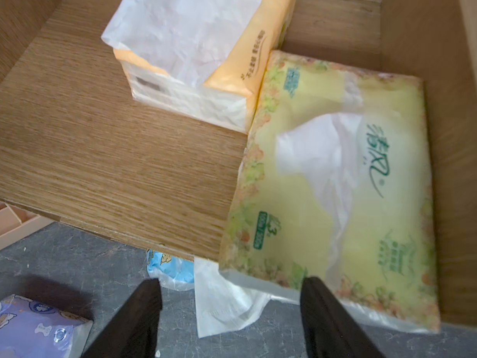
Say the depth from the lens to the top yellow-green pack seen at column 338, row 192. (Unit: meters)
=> 0.117 meters.
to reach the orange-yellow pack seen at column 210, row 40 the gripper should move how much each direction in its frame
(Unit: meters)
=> Left: 0.011 meters / up: 0.071 meters / forward: 0.100 meters.
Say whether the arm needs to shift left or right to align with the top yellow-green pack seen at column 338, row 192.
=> Right.
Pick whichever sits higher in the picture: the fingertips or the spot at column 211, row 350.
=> The fingertips.
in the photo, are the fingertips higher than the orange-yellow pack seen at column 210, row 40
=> No.
